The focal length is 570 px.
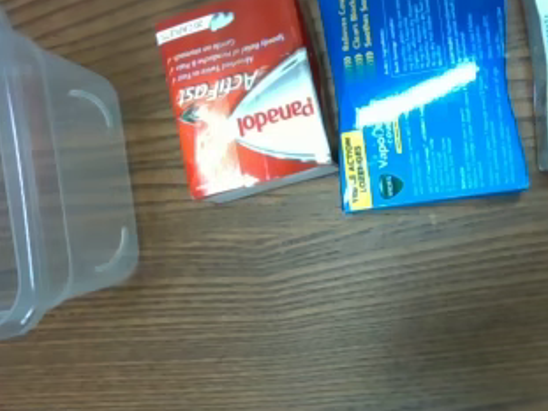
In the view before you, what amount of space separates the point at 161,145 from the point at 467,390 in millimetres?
203

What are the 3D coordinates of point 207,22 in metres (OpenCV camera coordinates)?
(-0.030, -0.085, 0.276)

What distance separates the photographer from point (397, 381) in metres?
0.278

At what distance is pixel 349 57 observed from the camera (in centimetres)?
25.4

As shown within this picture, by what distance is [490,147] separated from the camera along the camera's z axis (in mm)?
238

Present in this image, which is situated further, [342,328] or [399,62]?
[342,328]

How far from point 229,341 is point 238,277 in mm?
34

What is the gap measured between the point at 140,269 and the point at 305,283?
0.304 ft

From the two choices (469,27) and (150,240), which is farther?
(150,240)

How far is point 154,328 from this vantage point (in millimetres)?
316

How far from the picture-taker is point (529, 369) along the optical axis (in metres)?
0.260

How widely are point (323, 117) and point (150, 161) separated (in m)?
0.106

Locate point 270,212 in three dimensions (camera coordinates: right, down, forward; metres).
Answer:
(-0.001, 0.004, 0.297)

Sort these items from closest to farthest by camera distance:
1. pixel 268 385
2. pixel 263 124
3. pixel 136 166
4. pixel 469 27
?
pixel 469 27 < pixel 263 124 < pixel 268 385 < pixel 136 166

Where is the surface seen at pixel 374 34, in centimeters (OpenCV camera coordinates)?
(4.5, -7.5, 25.1)

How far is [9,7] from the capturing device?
342 mm

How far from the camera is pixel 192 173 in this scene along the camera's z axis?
276 millimetres

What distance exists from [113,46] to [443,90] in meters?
0.182

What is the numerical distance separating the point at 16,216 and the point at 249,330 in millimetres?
129

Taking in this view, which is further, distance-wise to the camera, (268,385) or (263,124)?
(268,385)

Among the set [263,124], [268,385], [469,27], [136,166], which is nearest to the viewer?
[469,27]

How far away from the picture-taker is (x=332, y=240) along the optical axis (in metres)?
0.288

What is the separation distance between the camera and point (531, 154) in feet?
0.856
